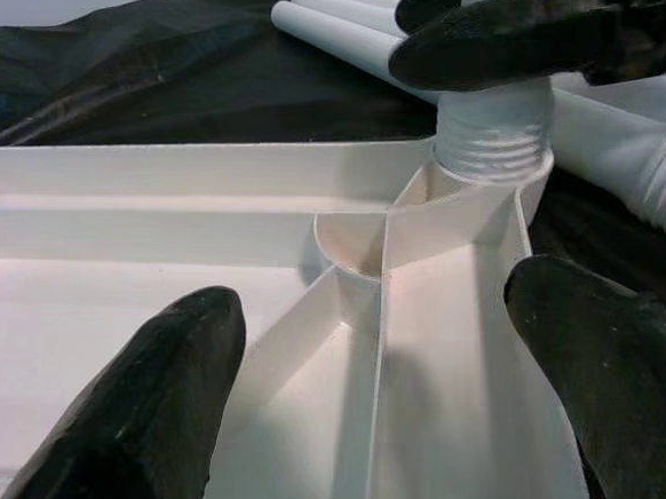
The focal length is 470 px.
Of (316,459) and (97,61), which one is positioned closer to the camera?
(316,459)

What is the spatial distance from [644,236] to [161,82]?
32.3 centimetres

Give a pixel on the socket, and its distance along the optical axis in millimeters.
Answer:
(525, 193), 193 millimeters

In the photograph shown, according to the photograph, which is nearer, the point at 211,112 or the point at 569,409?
the point at 569,409

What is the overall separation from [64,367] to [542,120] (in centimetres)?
21.0

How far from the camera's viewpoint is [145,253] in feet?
0.710

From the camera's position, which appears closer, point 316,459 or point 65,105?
point 316,459

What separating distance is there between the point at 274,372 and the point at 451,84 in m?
0.118

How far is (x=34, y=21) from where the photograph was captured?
44.4 centimetres

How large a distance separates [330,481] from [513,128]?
14.1 cm

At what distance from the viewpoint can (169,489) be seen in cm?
6.6

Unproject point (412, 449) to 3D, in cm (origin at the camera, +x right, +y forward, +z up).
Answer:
(2.5, 14.5, -6.2)

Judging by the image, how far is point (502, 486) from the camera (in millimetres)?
135

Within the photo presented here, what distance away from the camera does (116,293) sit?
209 mm

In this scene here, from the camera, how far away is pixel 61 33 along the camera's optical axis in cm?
40.4

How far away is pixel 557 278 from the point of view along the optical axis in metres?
0.087

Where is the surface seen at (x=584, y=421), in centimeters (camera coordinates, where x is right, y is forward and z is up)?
(4.3, 7.9, -2.9)

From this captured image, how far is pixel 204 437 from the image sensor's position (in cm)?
7.9
